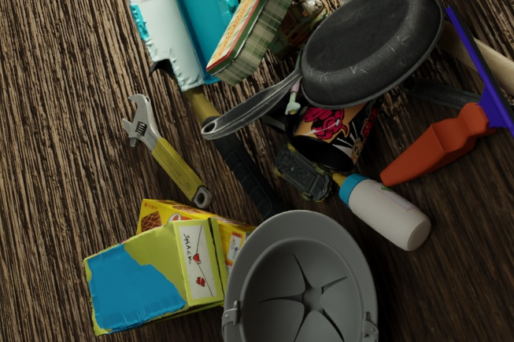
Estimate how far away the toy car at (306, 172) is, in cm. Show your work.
Edges: (276, 156), (330, 194)
Actual span across the line of sight: about 8.8 cm
Span in pixels = sqrt((330 - 276)^2 + (194 - 156)^2) = 66 px
Focal length: about 720 px
Distance = focal length * actual span / span in pixels = 720 * 8.8 / 66 = 96.0 cm
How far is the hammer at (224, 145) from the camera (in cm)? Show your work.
Edges: (162, 61), (279, 213)
Actual span across the line of sight: about 27.3 cm
Span in pixels = sqrt((279 - 162)^2 + (213 - 61)^2) = 192 px
Distance = focal length * actual span / span in pixels = 720 * 27.3 / 192 = 102.4 cm
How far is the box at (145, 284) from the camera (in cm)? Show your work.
Edges: (88, 292), (222, 255)
Actual span across the line of sight: about 19.3 cm
Span in pixels = sqrt((222 - 88)^2 + (292 - 255)^2) = 139 px
Distance = focal length * actual span / span in pixels = 720 * 19.3 / 139 = 100.0 cm
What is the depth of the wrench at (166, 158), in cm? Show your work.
Edges: (129, 97), (203, 208)
Actual span across the line of sight: about 21.6 cm
Span in pixels = sqrt((203 - 129)^2 + (208 - 97)^2) = 133 px
Distance = focal length * actual span / span in pixels = 720 * 21.6 / 133 = 116.9 cm
